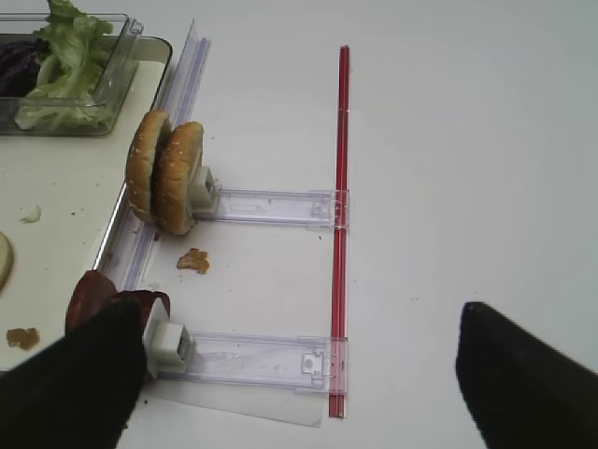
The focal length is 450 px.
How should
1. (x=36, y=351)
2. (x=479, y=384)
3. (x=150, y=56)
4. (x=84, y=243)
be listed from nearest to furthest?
1. (x=479, y=384)
2. (x=36, y=351)
3. (x=84, y=243)
4. (x=150, y=56)

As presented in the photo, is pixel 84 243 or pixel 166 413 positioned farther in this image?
pixel 84 243

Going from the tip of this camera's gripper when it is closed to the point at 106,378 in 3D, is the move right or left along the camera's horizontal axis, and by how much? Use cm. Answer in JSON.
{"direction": "left", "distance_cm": 4.2}

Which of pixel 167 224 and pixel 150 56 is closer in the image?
pixel 167 224

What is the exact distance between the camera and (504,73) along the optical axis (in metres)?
0.500

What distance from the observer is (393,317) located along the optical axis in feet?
1.131

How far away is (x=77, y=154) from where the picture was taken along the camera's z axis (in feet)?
1.439

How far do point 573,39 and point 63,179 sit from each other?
22.42 inches

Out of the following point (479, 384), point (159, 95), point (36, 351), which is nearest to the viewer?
point (479, 384)

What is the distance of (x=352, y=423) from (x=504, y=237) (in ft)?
0.646

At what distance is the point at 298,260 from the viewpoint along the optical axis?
1.222 ft

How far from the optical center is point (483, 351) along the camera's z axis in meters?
0.103

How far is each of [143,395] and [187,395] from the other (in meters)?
0.030

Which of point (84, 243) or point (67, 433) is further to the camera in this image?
point (84, 243)

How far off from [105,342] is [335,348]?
253 millimetres

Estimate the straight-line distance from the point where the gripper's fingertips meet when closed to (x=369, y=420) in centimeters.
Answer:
21.8

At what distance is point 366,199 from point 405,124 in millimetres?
103

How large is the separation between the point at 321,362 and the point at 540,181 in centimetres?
25.9

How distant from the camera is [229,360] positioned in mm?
327

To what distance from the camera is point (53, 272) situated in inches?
14.45

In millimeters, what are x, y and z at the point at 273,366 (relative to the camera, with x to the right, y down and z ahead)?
(-20, 111, 325)

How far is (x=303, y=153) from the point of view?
43.8 centimetres

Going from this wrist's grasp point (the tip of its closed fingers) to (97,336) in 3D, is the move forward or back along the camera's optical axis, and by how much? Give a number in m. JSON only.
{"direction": "back", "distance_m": 0.023}

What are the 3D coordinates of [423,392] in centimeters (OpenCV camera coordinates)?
(8.4, 12.5, 31.4)

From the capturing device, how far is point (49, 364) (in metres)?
0.085

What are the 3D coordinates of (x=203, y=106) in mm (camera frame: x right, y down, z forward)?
(-103, -109, 477)

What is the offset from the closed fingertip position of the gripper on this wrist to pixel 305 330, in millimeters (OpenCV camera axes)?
(3, 56, 220)
